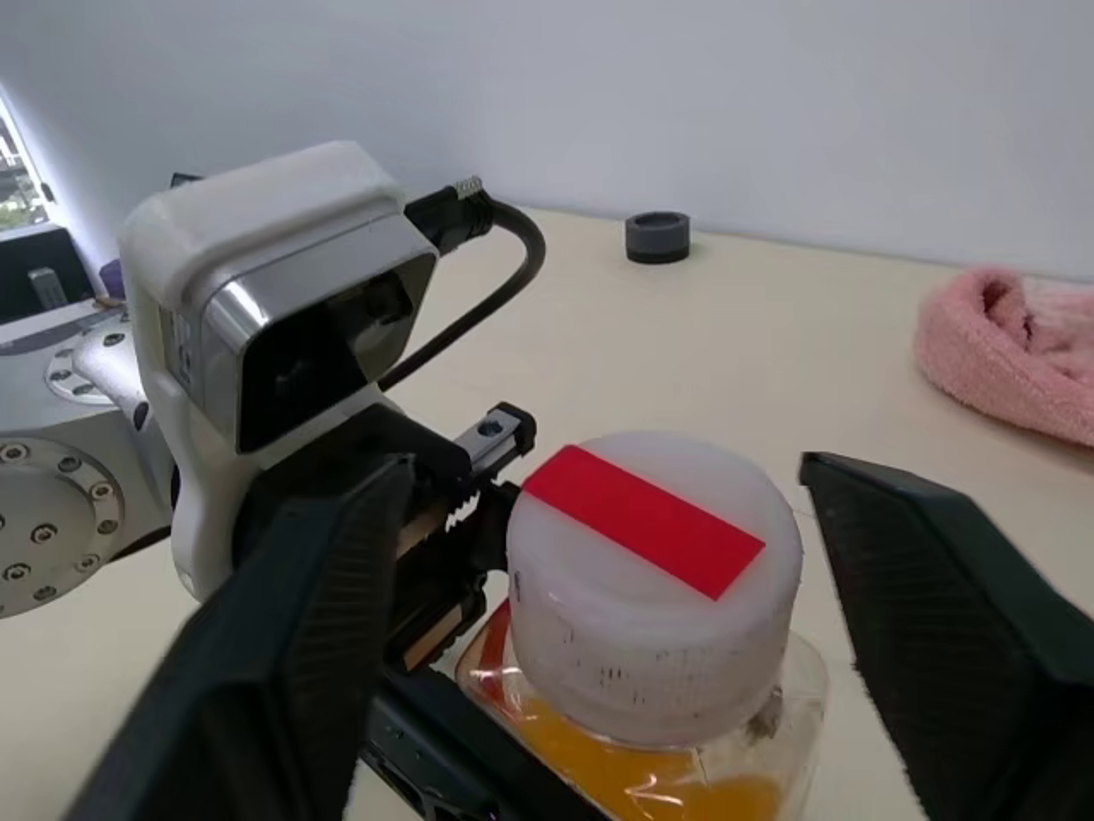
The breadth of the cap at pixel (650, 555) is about 4 centimetres.
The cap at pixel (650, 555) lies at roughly 10 centimetres from the camera.
